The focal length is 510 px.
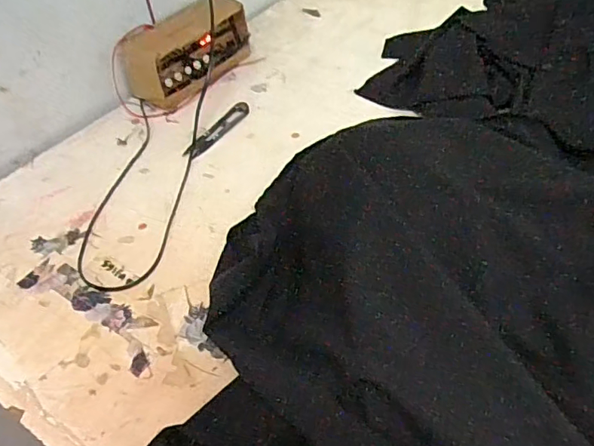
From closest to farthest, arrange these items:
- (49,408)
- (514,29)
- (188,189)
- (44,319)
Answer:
1. (49,408)
2. (44,319)
3. (188,189)
4. (514,29)

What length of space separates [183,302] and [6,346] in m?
0.16

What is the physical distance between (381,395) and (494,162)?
248mm

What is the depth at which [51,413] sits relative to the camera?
1.370ft

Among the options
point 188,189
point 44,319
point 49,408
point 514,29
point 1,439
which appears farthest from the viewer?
point 1,439

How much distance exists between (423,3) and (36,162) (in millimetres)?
633

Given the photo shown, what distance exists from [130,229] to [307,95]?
0.30m

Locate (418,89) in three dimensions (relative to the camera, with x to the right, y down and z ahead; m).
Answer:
(0.156, -0.170, 0.658)

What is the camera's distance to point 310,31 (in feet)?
2.70

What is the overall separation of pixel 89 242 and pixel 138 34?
319 millimetres

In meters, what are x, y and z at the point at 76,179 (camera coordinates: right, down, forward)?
(-0.257, -0.049, 0.608)

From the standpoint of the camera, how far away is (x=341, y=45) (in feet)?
2.57

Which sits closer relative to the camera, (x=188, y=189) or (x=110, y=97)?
(x=188, y=189)

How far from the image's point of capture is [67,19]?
0.65 meters

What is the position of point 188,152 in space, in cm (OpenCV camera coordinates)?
(-13.2, -8.4, 62.9)

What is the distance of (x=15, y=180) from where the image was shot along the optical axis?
0.62 metres

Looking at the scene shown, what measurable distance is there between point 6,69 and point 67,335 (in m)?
0.34

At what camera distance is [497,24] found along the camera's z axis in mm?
669

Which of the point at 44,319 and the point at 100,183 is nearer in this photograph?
the point at 44,319

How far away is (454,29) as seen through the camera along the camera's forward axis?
0.70 m

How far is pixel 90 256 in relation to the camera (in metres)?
0.53

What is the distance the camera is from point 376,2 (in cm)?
86.5

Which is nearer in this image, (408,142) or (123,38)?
(408,142)
